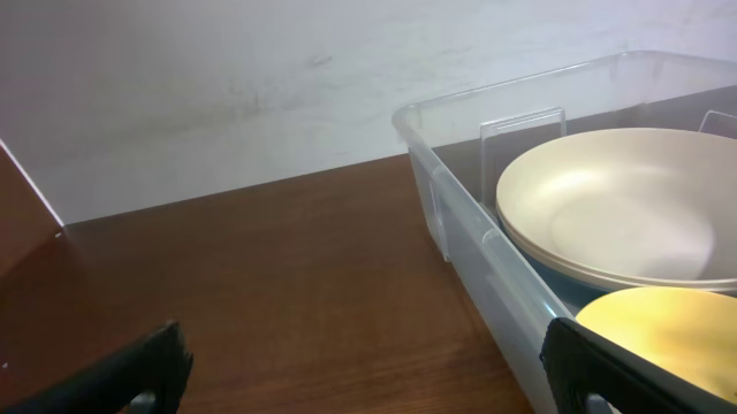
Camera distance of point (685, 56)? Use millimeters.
346
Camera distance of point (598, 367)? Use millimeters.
74
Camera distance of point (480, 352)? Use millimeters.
279
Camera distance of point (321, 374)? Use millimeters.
290
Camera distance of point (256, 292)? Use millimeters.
392
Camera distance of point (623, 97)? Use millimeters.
409
